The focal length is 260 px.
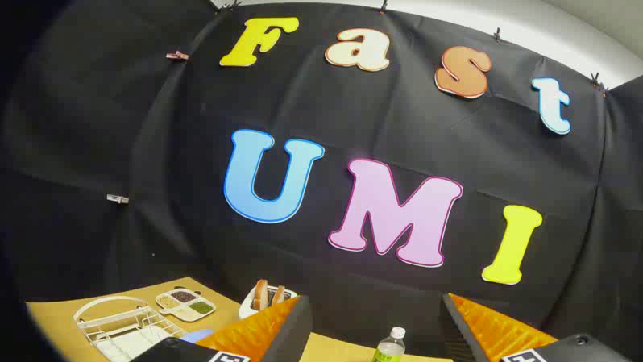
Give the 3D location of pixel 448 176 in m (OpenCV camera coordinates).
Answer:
(0.358, -0.016, 0.688)

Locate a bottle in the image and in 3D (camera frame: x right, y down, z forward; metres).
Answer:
[385, 356], at (0.103, 0.400, 0.402)

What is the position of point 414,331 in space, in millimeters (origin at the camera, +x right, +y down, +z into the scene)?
(256, 530, 644)

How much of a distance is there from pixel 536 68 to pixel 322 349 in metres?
1.295

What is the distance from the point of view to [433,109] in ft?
2.356

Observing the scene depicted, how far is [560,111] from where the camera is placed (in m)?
0.616

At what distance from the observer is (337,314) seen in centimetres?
71.2

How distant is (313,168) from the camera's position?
2.554 ft

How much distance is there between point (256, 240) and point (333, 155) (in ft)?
1.267

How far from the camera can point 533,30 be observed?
0.687 meters

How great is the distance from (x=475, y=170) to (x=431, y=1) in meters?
0.869

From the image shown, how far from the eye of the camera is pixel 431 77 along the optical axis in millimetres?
731

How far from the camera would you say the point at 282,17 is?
890 mm

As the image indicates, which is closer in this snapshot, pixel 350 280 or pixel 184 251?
pixel 350 280

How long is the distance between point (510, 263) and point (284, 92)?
3.132 ft

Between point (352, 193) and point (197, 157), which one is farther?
point (197, 157)

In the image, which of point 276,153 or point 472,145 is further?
point 276,153

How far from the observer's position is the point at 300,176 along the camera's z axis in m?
0.782

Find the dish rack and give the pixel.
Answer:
(118, 330)
